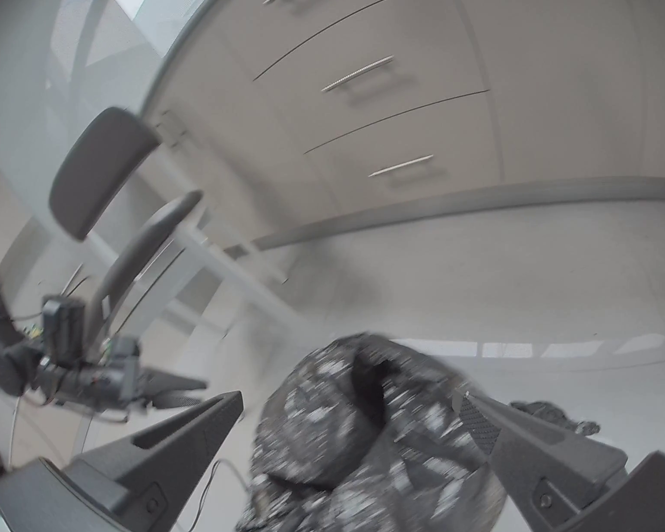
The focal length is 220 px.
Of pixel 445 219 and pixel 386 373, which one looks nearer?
pixel 386 373

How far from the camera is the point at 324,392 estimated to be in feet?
0.617

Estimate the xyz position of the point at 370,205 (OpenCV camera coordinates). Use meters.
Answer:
(0.110, -0.177, 0.632)

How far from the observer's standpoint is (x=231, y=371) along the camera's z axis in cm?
65.7

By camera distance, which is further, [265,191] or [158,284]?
[265,191]

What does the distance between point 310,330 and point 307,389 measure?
0.271 metres

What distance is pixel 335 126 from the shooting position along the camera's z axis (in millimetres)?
477

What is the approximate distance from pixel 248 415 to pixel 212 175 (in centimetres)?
78.5

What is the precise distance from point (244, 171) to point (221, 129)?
15.0 centimetres

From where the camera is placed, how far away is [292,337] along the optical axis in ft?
2.049

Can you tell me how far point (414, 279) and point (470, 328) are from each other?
188mm

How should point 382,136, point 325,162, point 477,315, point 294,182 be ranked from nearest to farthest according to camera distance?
1. point 477,315
2. point 382,136
3. point 325,162
4. point 294,182

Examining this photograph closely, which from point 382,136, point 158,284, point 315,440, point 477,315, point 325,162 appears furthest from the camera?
point 325,162

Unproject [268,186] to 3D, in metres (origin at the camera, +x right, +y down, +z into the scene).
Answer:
(-0.209, -0.258, 0.697)

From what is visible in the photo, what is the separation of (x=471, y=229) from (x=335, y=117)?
0.442m

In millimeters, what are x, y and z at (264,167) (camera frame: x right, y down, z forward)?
(-207, -298, 638)

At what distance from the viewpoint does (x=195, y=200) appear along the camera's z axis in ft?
1.408

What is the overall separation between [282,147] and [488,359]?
685 mm

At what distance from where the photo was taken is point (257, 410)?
52.1 cm

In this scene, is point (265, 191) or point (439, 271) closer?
point (439, 271)

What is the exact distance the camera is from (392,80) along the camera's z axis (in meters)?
0.359

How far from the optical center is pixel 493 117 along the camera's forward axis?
1.093 feet

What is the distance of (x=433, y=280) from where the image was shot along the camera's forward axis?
50.4cm
